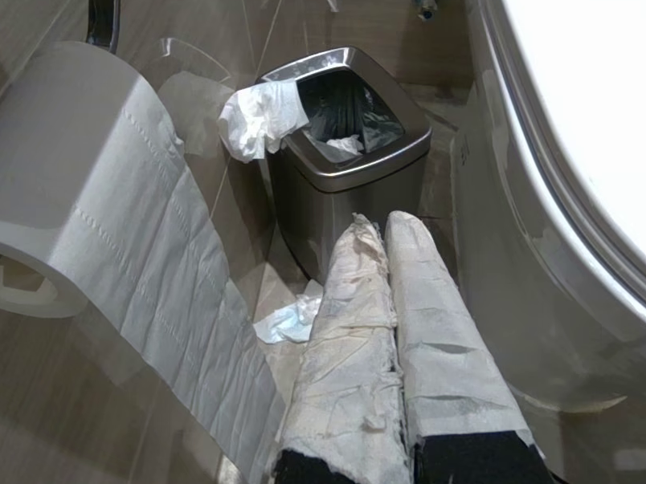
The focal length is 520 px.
- What's the 3D distance the square steel bin at 344,160 to pixel 591,128 in m? A rough figure will do. Digits only.
= 0.27
- Pixel 277,30 from pixel 281,351, distance in m? A rough figure will do. Digits only.
= 0.50
- How far away does pixel 277,30 sit from the point where this was shot in m? A rough figure will do. Digits only.
= 0.83
- What's the camera's distance to pixel 644,256 in m? A rough figure will do. Digits only.
= 0.34
- how far is pixel 644,256 from pixel 24,437 in real life
Answer in m. A rough figure will do. Digits only.
= 0.40
- Hey, which is nearer the camera, pixel 591,128 or the square steel bin at 344,160?
= pixel 591,128
